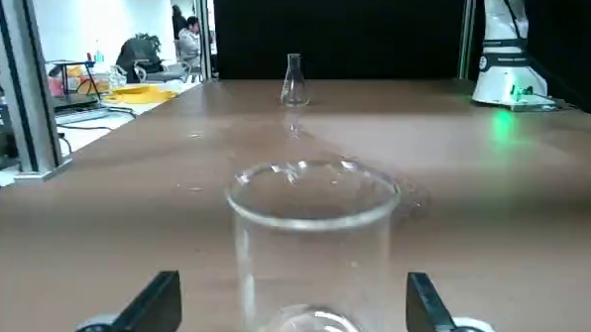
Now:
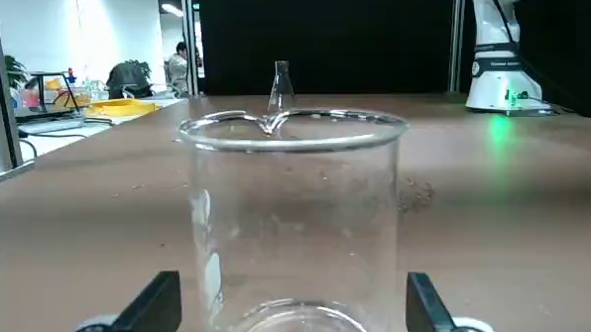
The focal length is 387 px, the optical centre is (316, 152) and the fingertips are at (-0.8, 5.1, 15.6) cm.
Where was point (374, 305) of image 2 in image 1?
[371, 313]
